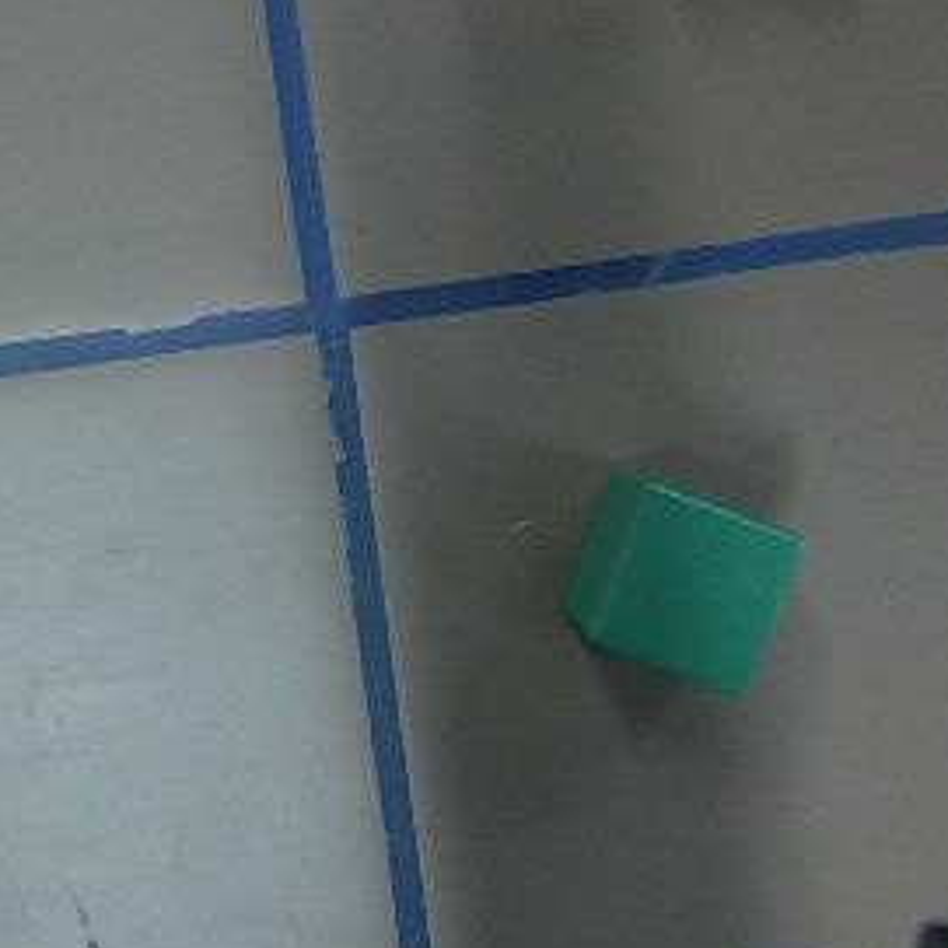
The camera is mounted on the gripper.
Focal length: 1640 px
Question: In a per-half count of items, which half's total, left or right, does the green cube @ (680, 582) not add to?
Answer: left

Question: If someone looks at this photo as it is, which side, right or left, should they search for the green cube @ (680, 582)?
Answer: right

